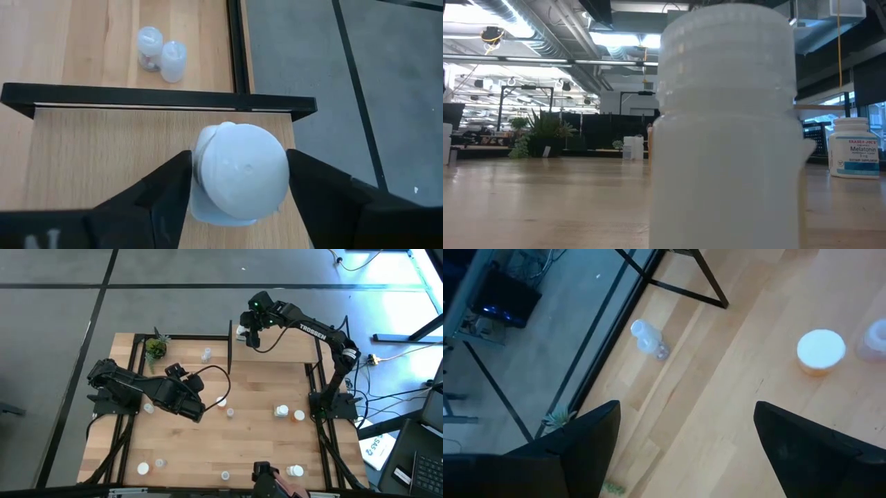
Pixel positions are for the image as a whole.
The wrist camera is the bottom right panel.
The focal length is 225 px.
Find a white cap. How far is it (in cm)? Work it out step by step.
Position in the image: (821, 351)
Endpoints: (803, 335), (834, 365)
Size in the image = √((834 - 803)² + (365 - 335)²) = 43 px
Physical size ≈ 4.6 cm
Distance = focal length · physical size / size in the image = 225 · 4.6 / 43 = 24.1 cm
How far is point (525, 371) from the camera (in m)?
2.354
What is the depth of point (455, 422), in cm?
261.0
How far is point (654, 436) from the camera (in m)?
0.410
